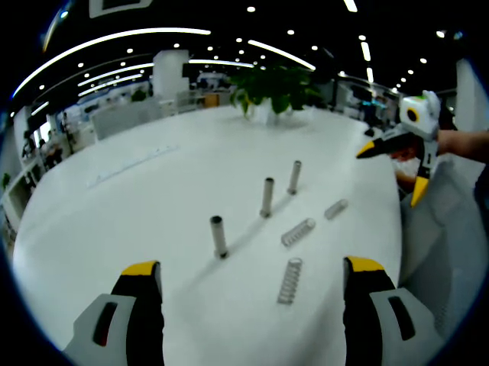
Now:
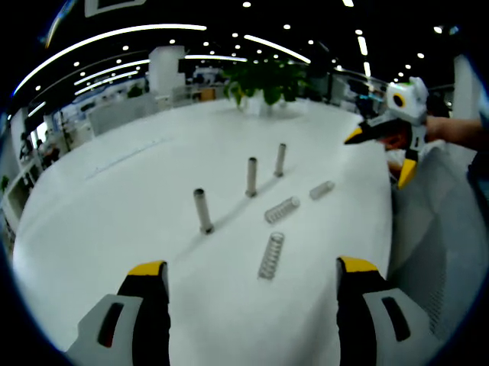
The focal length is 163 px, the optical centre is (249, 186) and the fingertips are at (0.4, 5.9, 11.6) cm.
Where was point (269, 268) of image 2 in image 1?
[287, 294]
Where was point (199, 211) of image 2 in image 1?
[215, 237]
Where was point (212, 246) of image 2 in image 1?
[228, 272]
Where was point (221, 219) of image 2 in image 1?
[236, 242]
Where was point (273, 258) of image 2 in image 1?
[292, 284]
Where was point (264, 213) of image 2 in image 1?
[281, 237]
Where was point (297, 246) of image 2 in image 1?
[314, 270]
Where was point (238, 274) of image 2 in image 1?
[256, 300]
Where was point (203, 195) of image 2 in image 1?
[221, 224]
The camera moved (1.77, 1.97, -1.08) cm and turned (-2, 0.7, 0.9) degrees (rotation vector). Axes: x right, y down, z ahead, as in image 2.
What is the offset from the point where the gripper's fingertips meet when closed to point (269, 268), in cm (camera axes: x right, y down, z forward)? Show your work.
In image 1: (287, 294)
Lens distortion: too large to triangulate
Estimated depth ≈ 14.7 cm
Right of the camera ≈ 2.0 cm
Down from the camera ≈ 8.2 cm
From the fingertips = (right, down, depth) - fingertips = (2.0, 8.2, 14.7) - (0.4, 5.9, 11.6) = (1.6, 2.3, 3.1) cm
If I closed now, would that point be between the fingertips? no
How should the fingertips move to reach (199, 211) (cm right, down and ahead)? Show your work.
In image 1: (215, 237)
Lens distortion: too large to triangulate
Estimated depth ≈ 15.9 cm
Right of the camera = (x - centre x) * depth / focal length = (199 - 249) * 15.9 / 163 = -4.9 cm
Down from the camera = (y - centre y) * depth / focal length = (211 - 186) * 15.9 / 163 = 2.4 cm
From the fingertips = (right, down, depth) - fingertips = (-4.9, 2.4, 15.9) - (0.4, 5.9, 11.6) = (-5.3, -3.5, 4.3) cm
If I closed now, would that point be between the fingertips? no
